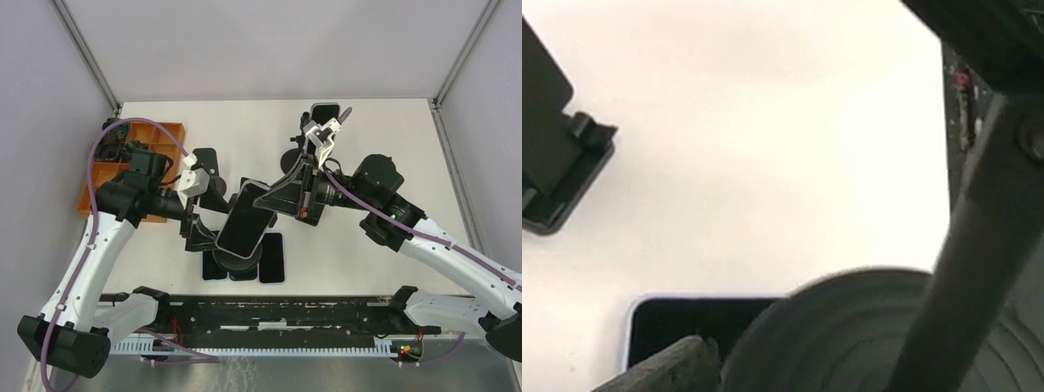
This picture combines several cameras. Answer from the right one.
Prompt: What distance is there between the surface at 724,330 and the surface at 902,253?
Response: About 11.1 cm.

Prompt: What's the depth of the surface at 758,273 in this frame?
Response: About 44.2 cm.

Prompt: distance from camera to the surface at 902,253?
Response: About 45.0 cm.

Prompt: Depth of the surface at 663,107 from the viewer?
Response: About 49.4 cm.

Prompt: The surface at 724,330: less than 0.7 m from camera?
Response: Yes.

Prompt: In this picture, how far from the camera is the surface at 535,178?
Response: About 43.9 cm.

